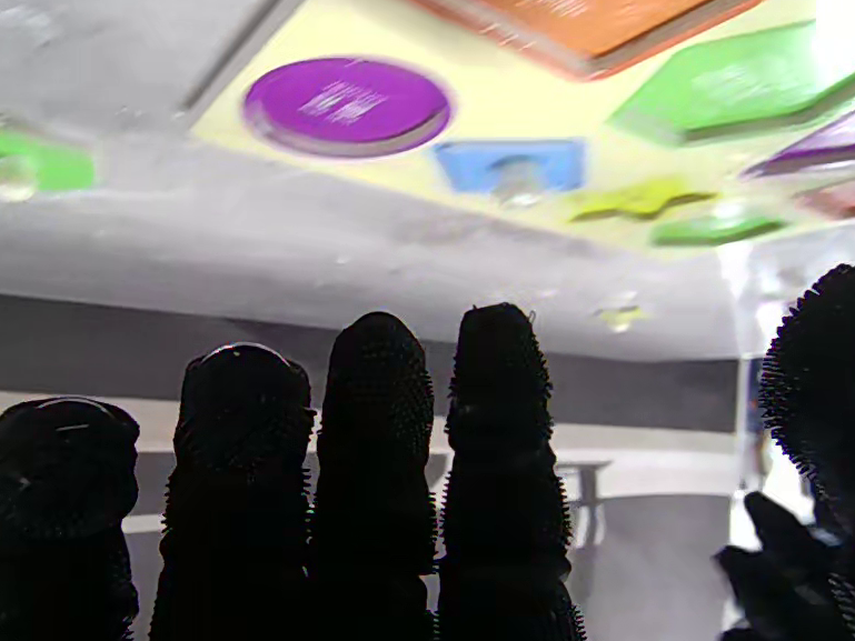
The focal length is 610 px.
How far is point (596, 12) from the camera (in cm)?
10.8
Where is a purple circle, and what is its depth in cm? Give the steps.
Pixel: (331, 106)
Endpoints: (245, 107), (450, 107)
Apparent size = 450 − 245 = 205 px
True size ≈ 4.7 cm
Depth = focal length × true size ÷ apparent size = 610 × 4.7 ÷ 205 = 14.0 cm
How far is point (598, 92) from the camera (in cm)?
13.2
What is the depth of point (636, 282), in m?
0.353
